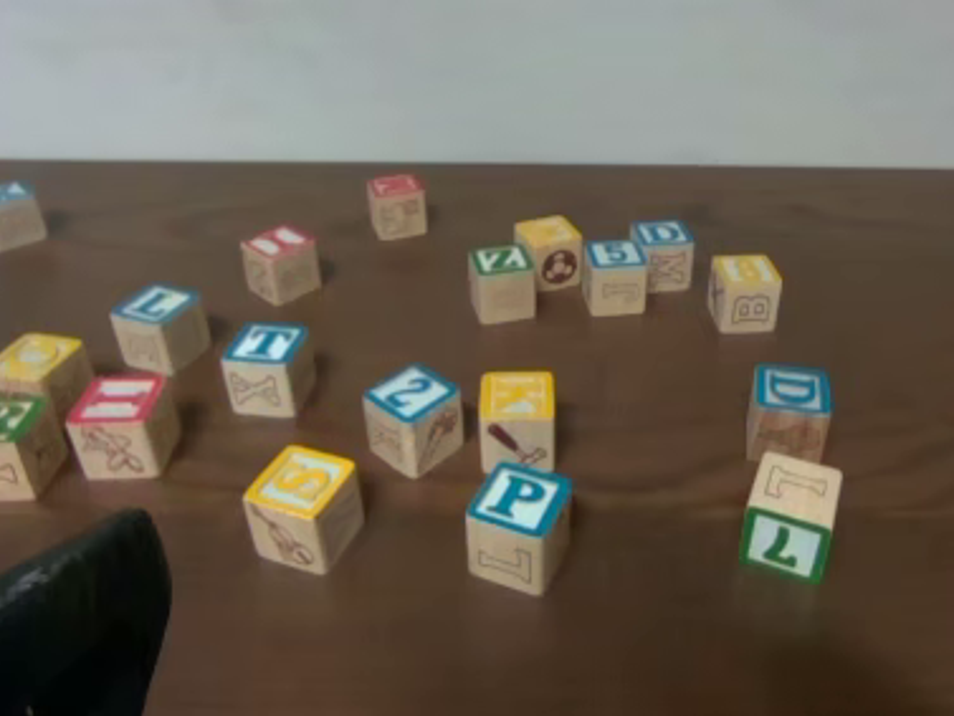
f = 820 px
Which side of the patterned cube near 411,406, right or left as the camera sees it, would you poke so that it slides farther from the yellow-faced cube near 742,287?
Right

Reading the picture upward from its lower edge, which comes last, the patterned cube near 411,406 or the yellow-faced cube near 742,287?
The yellow-faced cube

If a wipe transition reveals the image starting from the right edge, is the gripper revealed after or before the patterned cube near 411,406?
Before

